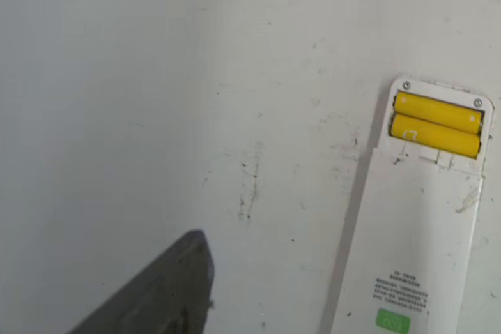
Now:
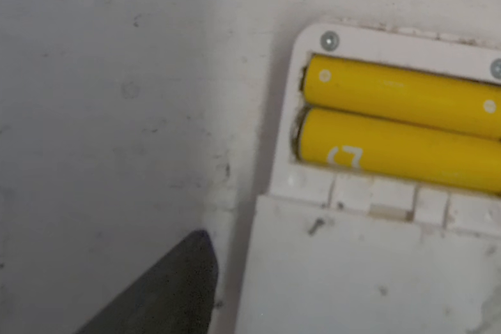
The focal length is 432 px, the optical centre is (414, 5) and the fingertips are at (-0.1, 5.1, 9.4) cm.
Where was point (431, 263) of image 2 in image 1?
[442, 181]
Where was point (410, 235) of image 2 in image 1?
[435, 169]
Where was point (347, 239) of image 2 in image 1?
[409, 167]
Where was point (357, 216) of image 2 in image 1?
[414, 159]
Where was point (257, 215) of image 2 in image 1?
[373, 155]
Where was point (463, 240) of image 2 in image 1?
[456, 173]
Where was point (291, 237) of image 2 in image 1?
[386, 165]
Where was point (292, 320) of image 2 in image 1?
[384, 200]
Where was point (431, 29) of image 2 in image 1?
[450, 84]
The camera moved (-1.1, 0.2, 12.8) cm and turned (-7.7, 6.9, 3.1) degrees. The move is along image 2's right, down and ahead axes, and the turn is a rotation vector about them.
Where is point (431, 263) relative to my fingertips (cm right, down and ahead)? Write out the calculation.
In image 1: (442, 181)
Lens distortion: small, but non-square pixels can throw off triangulation
Estimated depth ≈ 8.6 cm
Right of the camera ≈ 0.3 cm
Down from the camera ≈ 4.8 cm
Offset = (right, down, depth) − fingertips = (0.3, 4.8, 8.6) − (-0.1, 5.1, 9.4) = (0.4, -0.3, -0.8) cm
Between the fingers? yes
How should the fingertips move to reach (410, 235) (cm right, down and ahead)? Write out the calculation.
In image 1: (435, 169)
Lens distortion: small, but non-square pixels can throw off triangulation
Estimated depth ≈ 8.6 cm
Right of the camera ≈ -0.1 cm
Down from the camera ≈ 4.3 cm
Offset = (right, down, depth) − fingertips = (-0.1, 4.3, 8.6) − (-0.1, 5.1, 9.4) = (0.0, -0.8, -0.8) cm
Between the fingers? maybe
